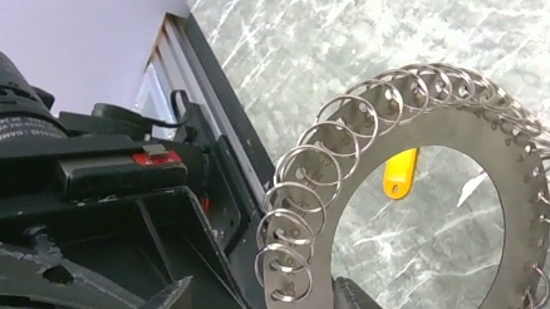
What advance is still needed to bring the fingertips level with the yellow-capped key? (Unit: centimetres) 14.1 cm.
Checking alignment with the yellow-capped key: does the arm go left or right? Right.
